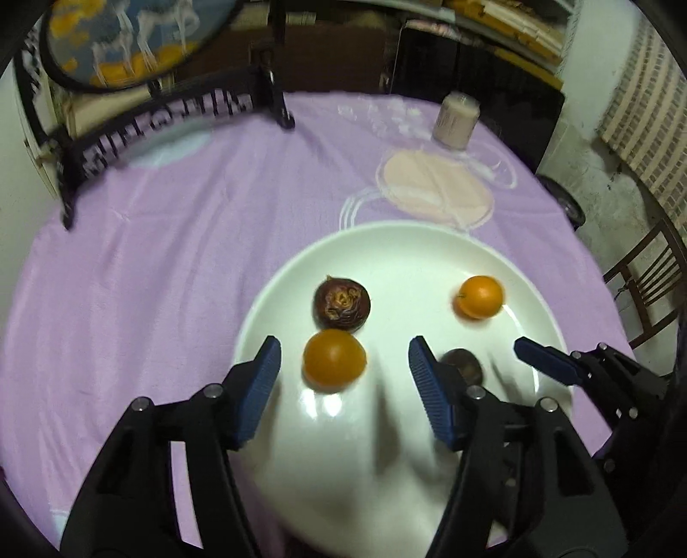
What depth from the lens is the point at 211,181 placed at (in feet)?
0.88

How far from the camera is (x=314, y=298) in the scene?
17.6 centimetres

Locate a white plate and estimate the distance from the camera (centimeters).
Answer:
(386, 481), 12.7 centimeters

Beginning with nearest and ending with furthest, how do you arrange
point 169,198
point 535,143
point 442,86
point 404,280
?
point 404,280
point 169,198
point 535,143
point 442,86

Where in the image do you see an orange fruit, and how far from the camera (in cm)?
(333, 361), 14.2 cm

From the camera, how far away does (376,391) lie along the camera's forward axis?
162 mm

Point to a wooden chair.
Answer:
(652, 275)

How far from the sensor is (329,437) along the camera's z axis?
0.463ft

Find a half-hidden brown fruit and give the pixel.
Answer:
(461, 365)

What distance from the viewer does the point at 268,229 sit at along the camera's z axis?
23.5cm

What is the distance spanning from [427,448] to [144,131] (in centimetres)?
49.8

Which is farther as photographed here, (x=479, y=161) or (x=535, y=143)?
(x=535, y=143)

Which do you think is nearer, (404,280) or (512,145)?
(404,280)

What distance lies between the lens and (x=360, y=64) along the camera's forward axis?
785 mm

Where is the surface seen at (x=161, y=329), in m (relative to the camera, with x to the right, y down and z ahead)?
(-0.139, 0.044, 0.165)

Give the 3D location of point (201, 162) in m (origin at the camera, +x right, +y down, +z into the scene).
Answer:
(-0.188, -0.146, 0.293)

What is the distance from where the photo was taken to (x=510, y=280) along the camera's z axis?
0.20 m

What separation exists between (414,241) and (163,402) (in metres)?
0.23

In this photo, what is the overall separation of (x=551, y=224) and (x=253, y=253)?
0.40 metres

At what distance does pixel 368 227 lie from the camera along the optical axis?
0.20 metres

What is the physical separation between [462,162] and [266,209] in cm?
30.1
